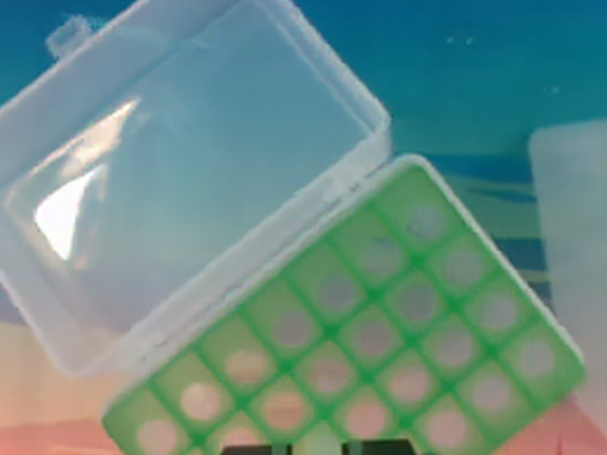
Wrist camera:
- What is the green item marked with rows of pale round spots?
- A gridded tray or insert
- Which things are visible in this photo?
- An open plastic case with a clear lid and a green gridded part, a pale translucent item at the right edge, dark gripper tips and a multicoloured surface are visible.
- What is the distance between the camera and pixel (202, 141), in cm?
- approximately 43.9 centimeters
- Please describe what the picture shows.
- The picture shows an open, hinged plastic case lying on a colourful surface, seen from above with the dark tips of a gripper at the bottom edge.
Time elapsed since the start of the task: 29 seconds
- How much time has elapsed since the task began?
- 29 seconds
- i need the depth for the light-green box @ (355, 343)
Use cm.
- approximately 31.4 centimeters
